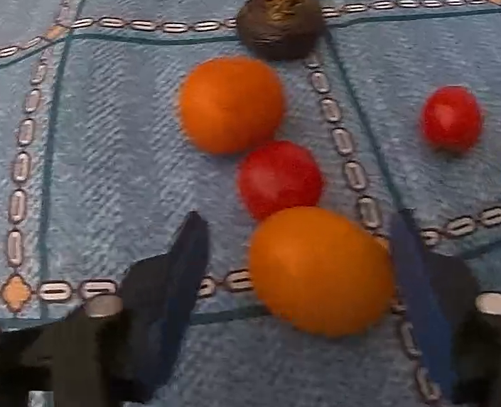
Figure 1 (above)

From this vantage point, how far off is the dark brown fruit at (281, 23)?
Depth: 176 millimetres.
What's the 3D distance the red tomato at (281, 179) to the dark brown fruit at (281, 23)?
Just about 80 millimetres.
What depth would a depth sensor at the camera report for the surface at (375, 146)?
About 166 millimetres.
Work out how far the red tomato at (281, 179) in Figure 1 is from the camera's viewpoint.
That's 137 millimetres.
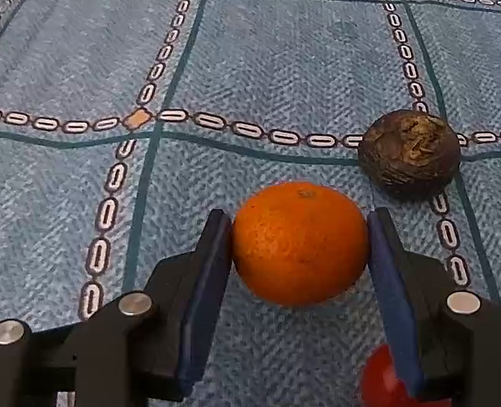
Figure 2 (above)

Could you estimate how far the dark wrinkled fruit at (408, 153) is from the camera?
I'd estimate 153 millimetres.
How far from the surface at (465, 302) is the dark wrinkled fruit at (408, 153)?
approx 85 millimetres
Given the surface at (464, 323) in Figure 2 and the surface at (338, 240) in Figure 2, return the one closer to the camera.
The surface at (464, 323) in Figure 2 is the nearer one.
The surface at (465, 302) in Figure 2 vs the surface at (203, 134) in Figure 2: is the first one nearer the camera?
yes
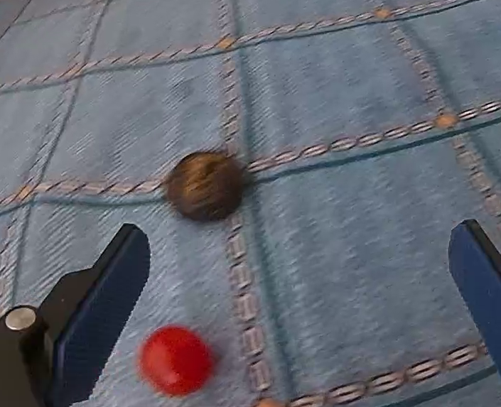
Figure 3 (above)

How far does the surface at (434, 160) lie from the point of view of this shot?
It's 217 millimetres away.
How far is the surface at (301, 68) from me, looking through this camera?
It's about 283 millimetres away.
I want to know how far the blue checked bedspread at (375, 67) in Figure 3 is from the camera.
Close to 270 millimetres.
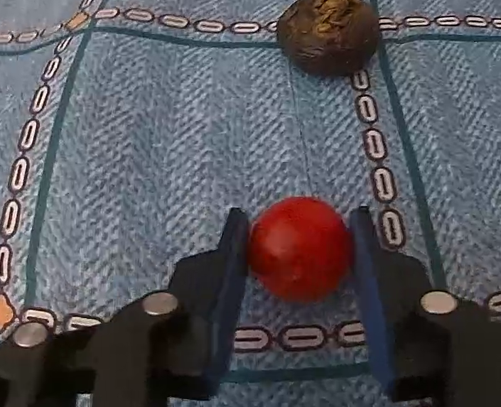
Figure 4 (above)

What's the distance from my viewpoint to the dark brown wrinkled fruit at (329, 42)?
151 millimetres or so.
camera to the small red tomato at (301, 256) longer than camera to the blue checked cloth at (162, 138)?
no
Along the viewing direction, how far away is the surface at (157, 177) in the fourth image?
Estimated at 145 millimetres.
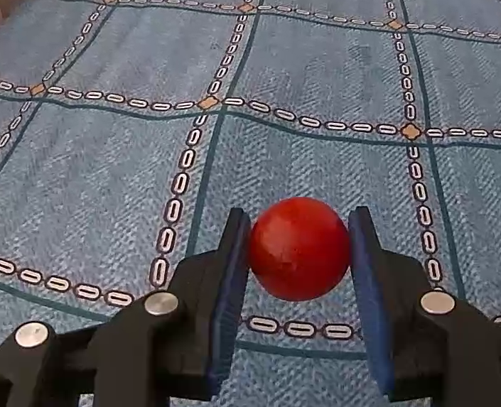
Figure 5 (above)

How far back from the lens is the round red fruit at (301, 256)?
Maybe 113 millimetres.
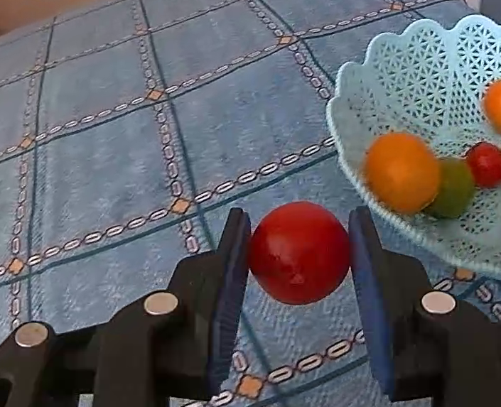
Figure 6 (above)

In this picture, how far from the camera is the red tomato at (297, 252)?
Around 113 millimetres.
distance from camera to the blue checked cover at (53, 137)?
About 350 millimetres from the camera.
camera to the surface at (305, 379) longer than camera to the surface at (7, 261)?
no
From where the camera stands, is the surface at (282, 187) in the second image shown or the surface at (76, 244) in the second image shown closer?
The surface at (282, 187) in the second image shown sits closer.
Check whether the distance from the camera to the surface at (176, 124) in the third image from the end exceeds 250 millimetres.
no
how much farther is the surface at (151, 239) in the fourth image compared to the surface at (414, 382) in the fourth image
Roughly 64 millimetres.
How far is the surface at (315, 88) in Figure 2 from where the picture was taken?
I'd say 200 millimetres.
